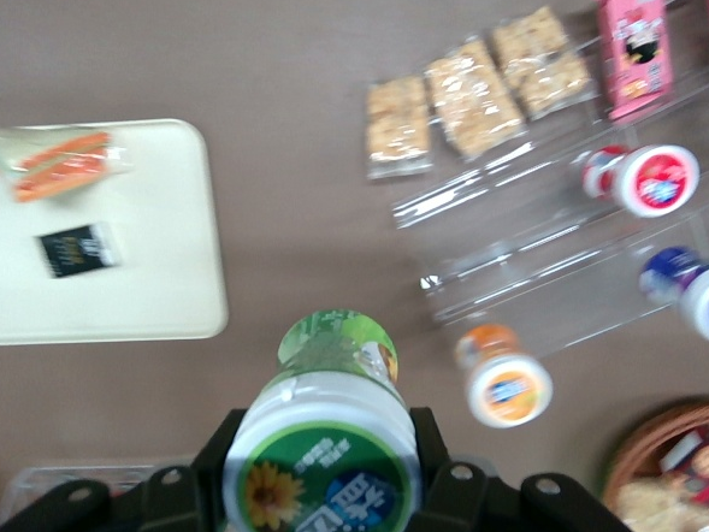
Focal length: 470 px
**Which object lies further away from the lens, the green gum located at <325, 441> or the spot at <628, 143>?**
I think the spot at <628, 143>.

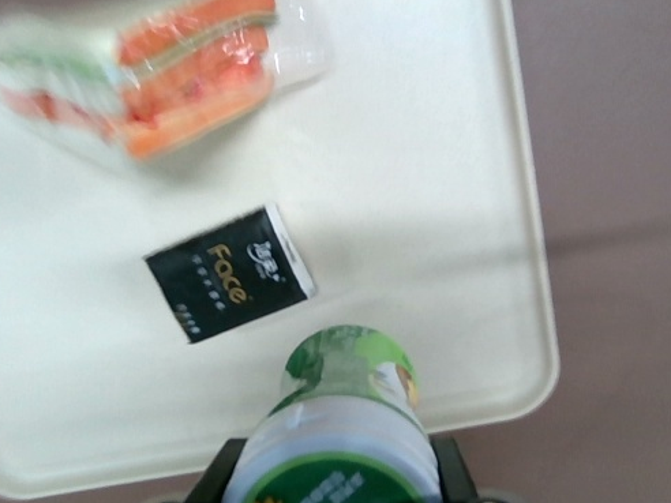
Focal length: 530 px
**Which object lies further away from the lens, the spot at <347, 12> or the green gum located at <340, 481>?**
I think the spot at <347, 12>.

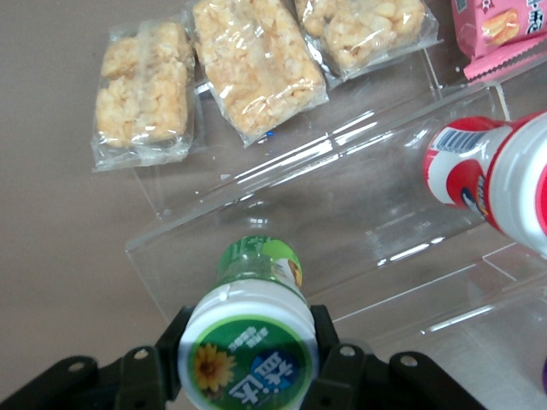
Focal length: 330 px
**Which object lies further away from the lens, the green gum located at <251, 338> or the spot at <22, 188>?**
I think the spot at <22, 188>.

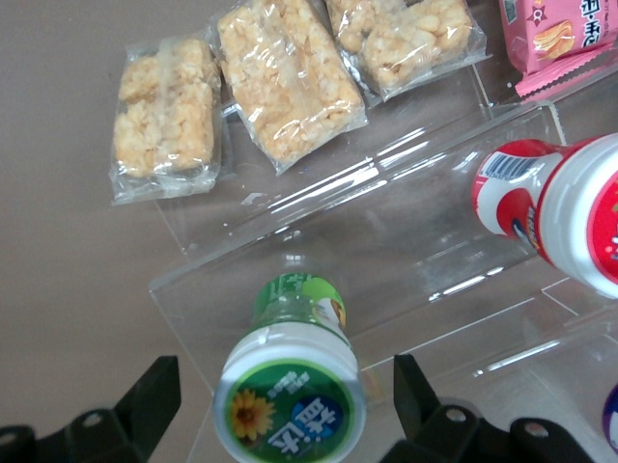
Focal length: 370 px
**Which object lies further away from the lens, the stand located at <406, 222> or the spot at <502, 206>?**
I think the stand located at <406, 222>.

